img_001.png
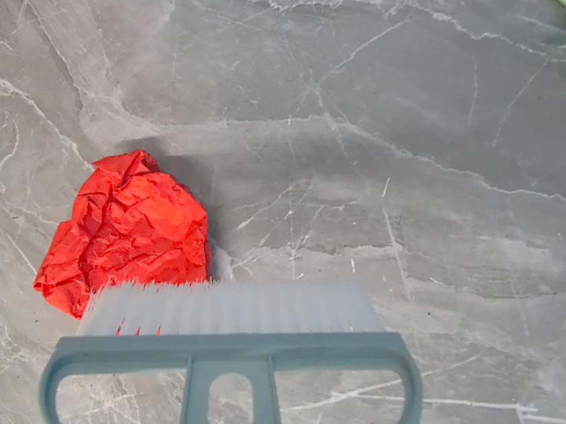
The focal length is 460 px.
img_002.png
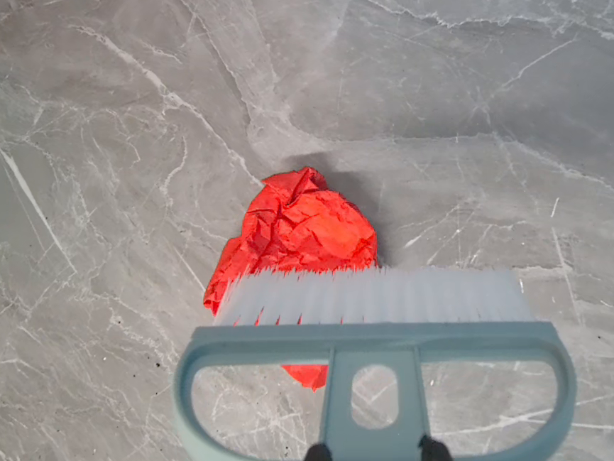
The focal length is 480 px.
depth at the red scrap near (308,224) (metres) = 0.300
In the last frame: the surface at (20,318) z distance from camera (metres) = 0.382
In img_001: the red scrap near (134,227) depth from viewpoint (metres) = 0.272
